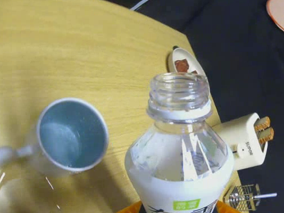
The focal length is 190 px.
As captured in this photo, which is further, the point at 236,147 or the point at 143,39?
the point at 143,39

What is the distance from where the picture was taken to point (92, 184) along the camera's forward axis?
274mm

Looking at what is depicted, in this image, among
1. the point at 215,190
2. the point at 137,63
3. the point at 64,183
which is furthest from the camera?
the point at 137,63

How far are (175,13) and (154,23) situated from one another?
0.979 feet

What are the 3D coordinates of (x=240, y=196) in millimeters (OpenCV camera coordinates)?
(275, 296, 421)

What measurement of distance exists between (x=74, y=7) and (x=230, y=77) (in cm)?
60.2

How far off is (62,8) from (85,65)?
20.8cm

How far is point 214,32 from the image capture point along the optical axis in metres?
0.706

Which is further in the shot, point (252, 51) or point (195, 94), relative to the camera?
point (252, 51)

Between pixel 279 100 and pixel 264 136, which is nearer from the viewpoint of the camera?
pixel 264 136

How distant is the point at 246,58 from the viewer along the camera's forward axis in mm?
605

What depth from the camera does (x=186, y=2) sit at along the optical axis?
79.3cm

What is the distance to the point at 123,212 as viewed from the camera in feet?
0.385

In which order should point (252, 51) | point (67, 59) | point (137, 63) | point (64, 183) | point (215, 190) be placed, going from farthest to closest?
point (252, 51) → point (137, 63) → point (67, 59) → point (64, 183) → point (215, 190)

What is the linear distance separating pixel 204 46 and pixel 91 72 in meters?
0.568

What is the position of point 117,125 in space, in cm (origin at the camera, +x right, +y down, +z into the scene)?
(-4.8, 4.1, 36.3)

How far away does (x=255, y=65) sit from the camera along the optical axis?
576mm

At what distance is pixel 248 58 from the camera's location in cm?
59.6

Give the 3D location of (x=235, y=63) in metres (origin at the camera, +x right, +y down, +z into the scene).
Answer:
(0.349, -0.202, 0.635)

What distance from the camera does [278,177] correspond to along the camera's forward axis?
48.4cm

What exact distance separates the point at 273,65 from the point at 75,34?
62.5cm

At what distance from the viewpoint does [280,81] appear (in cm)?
50.7
